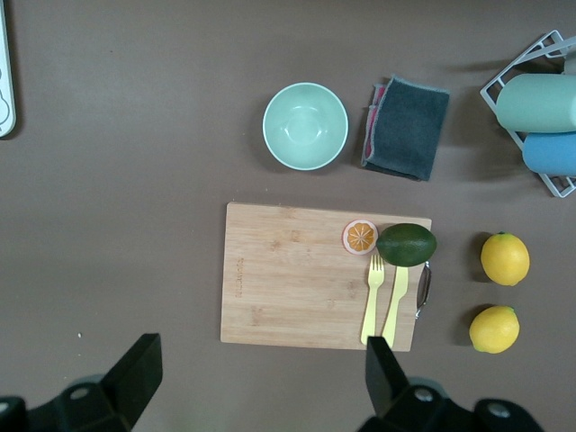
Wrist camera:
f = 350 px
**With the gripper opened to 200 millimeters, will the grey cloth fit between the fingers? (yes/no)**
yes

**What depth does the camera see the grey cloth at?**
Looks like 525 millimeters.

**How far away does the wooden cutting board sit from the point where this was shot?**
The camera is 571 millimeters from the wooden cutting board.

